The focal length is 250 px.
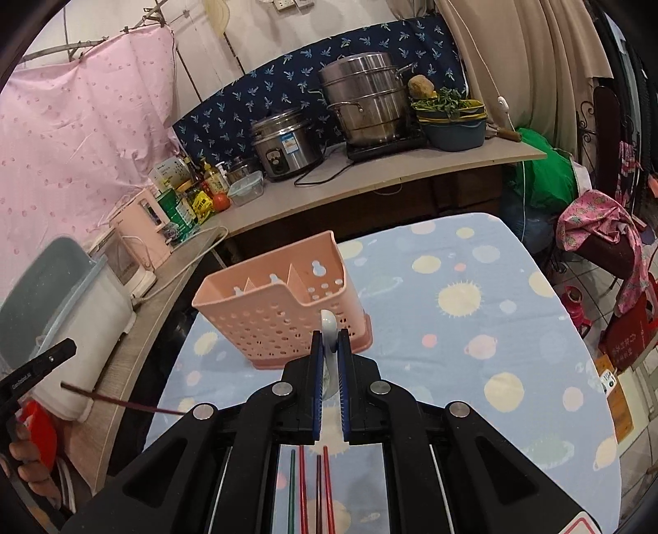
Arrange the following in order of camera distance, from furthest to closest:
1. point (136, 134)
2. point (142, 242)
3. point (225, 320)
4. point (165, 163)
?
point (165, 163) → point (136, 134) → point (142, 242) → point (225, 320)

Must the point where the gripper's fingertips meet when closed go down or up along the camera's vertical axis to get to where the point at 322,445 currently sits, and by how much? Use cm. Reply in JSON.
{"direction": "down", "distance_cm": 15.4}

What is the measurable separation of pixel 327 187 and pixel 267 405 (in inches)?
28.69

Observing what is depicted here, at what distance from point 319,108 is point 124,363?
47.26 inches

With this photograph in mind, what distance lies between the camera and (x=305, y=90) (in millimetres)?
925

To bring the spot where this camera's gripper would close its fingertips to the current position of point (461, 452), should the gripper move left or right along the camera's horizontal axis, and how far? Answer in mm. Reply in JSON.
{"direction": "right", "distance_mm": 30}

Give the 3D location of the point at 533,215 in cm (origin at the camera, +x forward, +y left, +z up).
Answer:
(73.9, -78.9, 23.5)

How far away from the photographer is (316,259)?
0.989 feet

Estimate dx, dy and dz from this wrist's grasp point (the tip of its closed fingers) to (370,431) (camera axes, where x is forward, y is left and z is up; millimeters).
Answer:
(-70, -10, -6)

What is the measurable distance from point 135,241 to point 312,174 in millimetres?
662

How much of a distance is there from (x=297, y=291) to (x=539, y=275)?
1.151 ft

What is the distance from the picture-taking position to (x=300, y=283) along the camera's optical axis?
0.314 metres

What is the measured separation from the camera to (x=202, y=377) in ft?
1.259

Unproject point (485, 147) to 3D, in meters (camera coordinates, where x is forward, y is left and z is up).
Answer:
(0.630, -0.496, 0.413)

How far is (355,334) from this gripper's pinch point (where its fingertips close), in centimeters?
18.5

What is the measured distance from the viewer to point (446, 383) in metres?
0.242

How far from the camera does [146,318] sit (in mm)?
487

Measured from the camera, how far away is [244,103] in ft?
3.159

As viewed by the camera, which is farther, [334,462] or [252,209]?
[252,209]

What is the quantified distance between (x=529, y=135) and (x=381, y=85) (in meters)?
0.675

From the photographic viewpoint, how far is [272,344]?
0.313 metres

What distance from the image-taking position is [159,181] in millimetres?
964

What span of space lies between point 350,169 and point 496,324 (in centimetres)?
68.0

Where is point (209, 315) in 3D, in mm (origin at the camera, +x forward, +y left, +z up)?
(285, 149, -49)

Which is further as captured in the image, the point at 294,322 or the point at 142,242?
the point at 142,242

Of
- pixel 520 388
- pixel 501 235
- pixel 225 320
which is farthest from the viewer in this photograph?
pixel 501 235

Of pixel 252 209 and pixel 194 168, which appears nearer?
pixel 252 209
